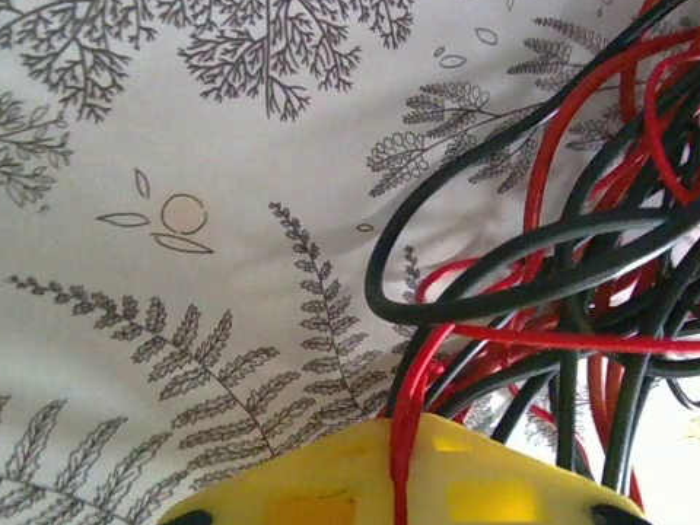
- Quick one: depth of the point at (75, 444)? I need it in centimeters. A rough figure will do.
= 10
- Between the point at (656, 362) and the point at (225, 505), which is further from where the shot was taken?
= point at (656, 362)
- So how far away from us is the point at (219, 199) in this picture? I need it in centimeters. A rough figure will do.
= 10
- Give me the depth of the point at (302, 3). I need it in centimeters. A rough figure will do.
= 10
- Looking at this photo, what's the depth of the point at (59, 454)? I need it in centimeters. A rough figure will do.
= 10
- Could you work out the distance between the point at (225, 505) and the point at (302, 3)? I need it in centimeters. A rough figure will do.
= 9
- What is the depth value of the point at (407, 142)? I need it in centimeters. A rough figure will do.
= 11
